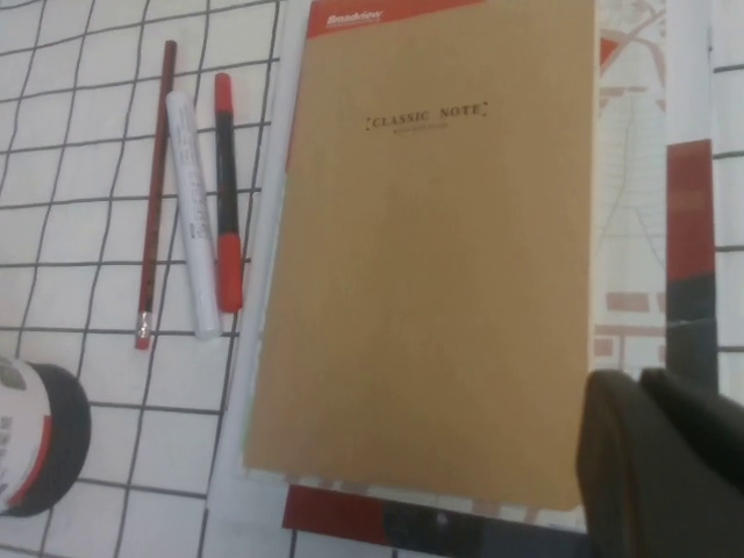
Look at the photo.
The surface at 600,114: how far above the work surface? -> 18 millimeters
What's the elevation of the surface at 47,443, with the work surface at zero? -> 38 millimeters
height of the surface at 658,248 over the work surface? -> 18 millimeters
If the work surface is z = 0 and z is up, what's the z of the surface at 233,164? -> 0 millimeters
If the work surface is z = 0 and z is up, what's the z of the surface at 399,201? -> 27 millimeters
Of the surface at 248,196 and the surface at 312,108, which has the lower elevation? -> The surface at 248,196
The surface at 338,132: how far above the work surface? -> 26 millimeters
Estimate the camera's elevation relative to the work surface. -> 292 millimeters
